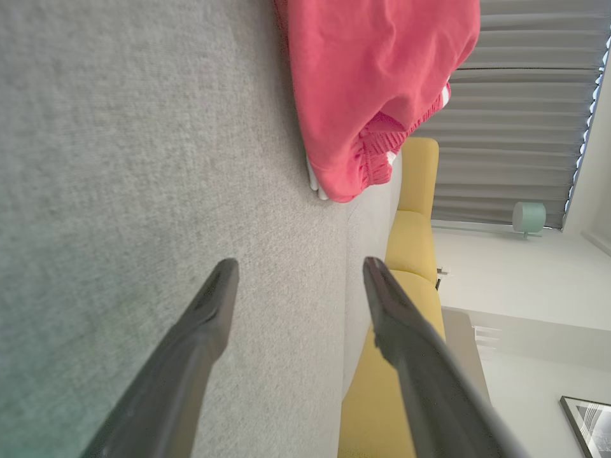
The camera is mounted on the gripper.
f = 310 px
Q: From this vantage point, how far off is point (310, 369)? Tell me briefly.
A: Roughly 25.0 cm.
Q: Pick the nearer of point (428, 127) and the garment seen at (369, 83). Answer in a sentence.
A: The closer one is the garment seen at (369, 83).
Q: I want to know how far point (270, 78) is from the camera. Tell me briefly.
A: 15.0 cm.
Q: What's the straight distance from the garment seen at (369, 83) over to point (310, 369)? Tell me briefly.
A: Close to 21.2 cm.
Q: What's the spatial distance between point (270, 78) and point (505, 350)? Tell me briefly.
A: ~234.9 cm
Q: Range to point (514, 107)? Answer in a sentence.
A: Point (514, 107) sits about 315.6 cm away.
